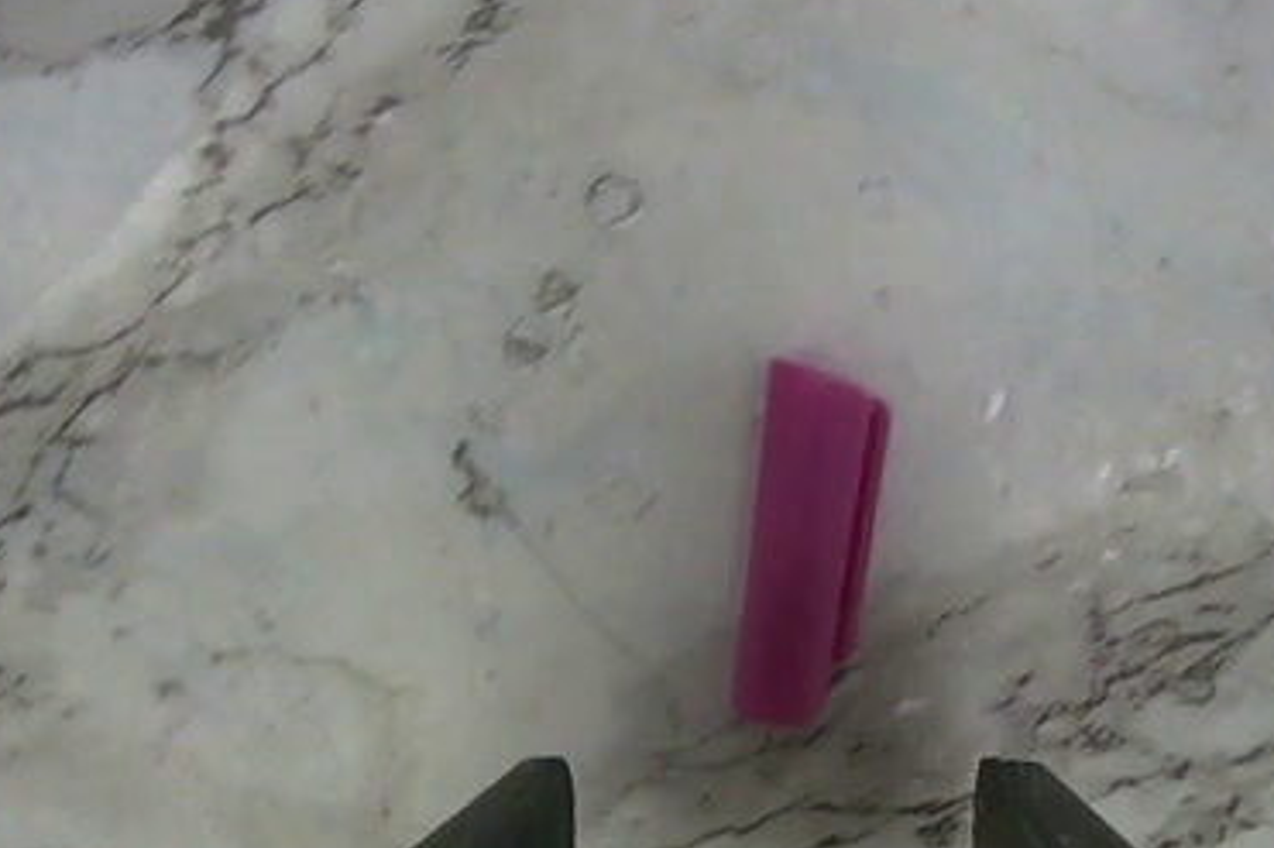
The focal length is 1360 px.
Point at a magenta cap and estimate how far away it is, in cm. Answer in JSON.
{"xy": [825, 427], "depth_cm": 15.2}
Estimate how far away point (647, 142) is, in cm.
14.4
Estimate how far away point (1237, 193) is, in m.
0.150
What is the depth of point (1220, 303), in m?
0.154
